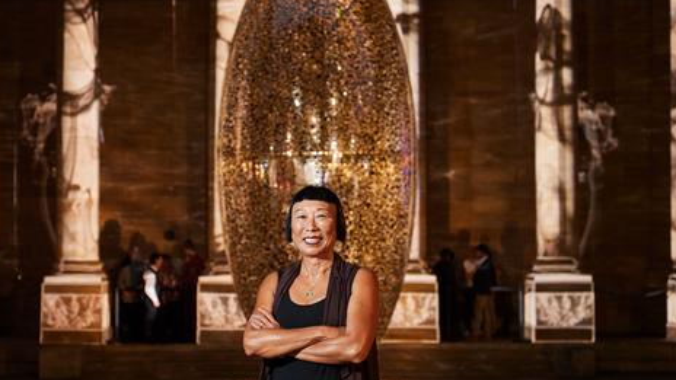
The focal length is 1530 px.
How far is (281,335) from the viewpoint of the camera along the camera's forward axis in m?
6.73

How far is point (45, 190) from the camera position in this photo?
28.9 m

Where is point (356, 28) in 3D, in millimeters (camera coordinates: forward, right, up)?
(14443, 172, 1525)

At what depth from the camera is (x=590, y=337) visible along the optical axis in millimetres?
24943

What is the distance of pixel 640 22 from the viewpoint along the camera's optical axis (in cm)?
2896

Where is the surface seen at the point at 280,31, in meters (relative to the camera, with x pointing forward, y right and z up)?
(14.44, -0.54, 1.50)

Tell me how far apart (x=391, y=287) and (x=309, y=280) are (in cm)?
766

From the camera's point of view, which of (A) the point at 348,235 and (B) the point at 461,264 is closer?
(A) the point at 348,235

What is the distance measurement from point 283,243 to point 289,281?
23.6 feet

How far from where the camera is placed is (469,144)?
29.2 m

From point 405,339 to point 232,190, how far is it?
430 inches

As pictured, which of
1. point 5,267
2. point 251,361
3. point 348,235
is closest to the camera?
point 348,235

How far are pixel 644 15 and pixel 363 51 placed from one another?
15692 mm

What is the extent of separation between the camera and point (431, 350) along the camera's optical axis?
76.1 ft

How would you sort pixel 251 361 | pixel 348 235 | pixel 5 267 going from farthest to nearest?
pixel 5 267 > pixel 251 361 > pixel 348 235

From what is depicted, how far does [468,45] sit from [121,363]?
10.2m

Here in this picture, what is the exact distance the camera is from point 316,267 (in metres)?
6.93

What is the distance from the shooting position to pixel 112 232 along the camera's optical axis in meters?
28.9

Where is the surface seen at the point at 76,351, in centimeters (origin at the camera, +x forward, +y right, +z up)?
(2228, -381, -236)

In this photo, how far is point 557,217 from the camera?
25573mm

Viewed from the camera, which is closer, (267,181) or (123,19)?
(267,181)

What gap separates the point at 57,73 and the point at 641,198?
36.3 ft
